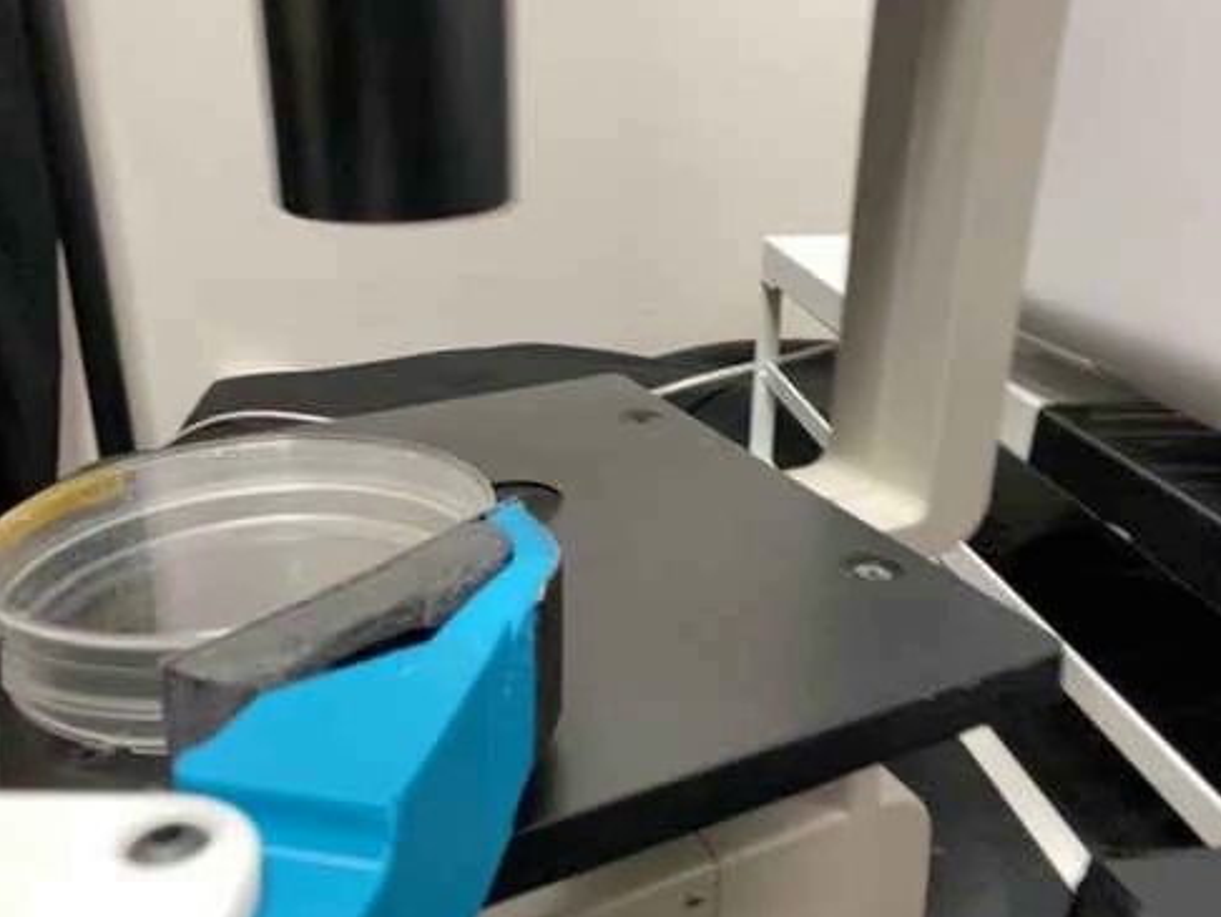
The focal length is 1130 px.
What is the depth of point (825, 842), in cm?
25.4
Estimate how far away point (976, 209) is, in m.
0.260
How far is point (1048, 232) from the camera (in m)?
0.402
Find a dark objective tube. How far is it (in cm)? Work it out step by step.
Pixel: (383, 36)
Opposite edges: (265, 32), (506, 28)
Span in the image = √((506 − 265)² + (32 − 28)²) = 241 px
Actual span ≈ 4.0 cm
Depth = focal length × actual span / span in the image = 1130 × 4.0 / 241 = 18.8 cm
